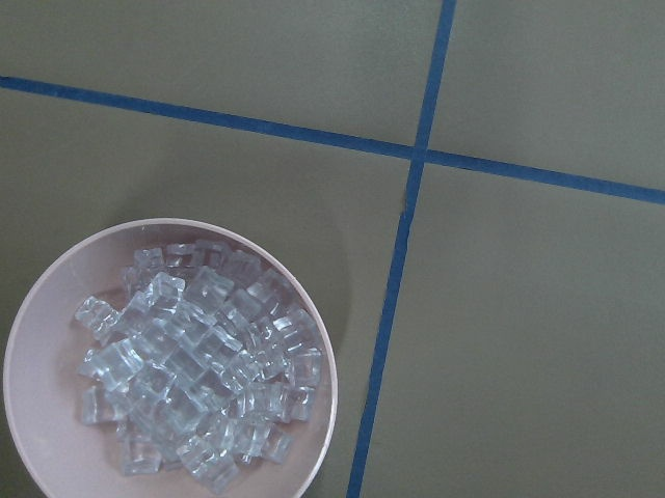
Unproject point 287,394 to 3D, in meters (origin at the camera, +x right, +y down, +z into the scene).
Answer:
(-0.032, 0.102, 0.331)

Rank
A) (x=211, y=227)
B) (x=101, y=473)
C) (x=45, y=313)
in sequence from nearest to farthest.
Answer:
(x=211, y=227), (x=45, y=313), (x=101, y=473)

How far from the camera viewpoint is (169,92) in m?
0.377

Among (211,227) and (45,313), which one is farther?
(45,313)

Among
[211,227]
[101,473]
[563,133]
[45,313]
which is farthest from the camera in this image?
[563,133]

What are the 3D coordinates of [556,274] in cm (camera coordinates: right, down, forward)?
(17.0, 2.1, 36.7)

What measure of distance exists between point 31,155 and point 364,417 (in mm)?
338

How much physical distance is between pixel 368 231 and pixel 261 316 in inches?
4.25

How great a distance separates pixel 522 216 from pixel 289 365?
0.678ft

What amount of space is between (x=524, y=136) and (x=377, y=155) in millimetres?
112

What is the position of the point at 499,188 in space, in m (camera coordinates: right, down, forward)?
(0.126, -0.045, 0.367)

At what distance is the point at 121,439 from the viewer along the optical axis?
0.342 meters

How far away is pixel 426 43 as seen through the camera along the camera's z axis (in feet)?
1.200

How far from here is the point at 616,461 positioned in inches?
14.55

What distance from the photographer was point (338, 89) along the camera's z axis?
0.370m

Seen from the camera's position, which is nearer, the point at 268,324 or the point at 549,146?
the point at 268,324

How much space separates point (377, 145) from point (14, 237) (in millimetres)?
300

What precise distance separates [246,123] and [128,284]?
149 mm

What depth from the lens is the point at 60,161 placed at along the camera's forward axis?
0.383m

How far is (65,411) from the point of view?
33.0 centimetres

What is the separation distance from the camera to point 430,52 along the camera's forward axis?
0.366m

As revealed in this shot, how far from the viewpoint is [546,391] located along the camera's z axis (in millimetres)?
371

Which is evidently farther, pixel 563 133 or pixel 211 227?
pixel 563 133
